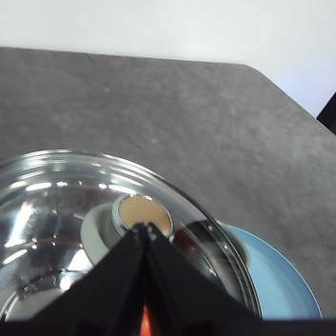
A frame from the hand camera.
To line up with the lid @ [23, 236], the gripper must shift left.
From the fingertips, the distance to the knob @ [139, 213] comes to 16.0 cm.
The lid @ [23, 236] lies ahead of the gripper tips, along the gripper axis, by 19.6 cm.
